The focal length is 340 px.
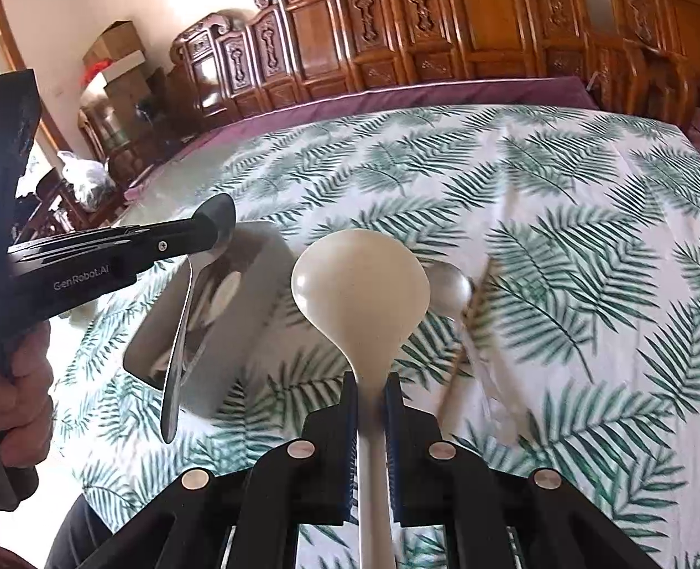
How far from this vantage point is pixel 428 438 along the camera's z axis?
8.4 cm

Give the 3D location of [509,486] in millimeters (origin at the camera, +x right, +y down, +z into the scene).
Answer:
(38, 49, 65)

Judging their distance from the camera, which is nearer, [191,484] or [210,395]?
[191,484]

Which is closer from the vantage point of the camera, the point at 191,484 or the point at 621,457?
the point at 191,484

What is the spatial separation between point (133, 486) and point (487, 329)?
366 millimetres

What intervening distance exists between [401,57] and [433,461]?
135.4 cm

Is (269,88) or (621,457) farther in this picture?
(269,88)

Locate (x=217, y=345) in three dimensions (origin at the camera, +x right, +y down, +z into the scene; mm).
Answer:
(-114, 51, 274)

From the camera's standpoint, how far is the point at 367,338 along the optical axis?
117 mm

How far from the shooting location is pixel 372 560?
2.72 inches

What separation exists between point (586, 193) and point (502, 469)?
31.8 cm

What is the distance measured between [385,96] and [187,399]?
1.13 meters

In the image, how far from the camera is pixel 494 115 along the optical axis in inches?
19.77

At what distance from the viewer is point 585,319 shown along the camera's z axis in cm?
22.4

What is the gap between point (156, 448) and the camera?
10.60 inches

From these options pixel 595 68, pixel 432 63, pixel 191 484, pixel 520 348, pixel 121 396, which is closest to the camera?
pixel 191 484

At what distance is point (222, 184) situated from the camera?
641 millimetres

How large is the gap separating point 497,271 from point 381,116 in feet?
1.52

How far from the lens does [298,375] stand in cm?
28.0

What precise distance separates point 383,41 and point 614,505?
4.640 feet

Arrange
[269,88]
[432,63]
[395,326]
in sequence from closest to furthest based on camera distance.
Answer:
[395,326] → [432,63] → [269,88]

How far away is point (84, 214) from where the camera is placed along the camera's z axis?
1.42 m

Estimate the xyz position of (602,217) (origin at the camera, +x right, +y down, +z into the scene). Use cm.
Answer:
(26.5, -7.5, 28.3)
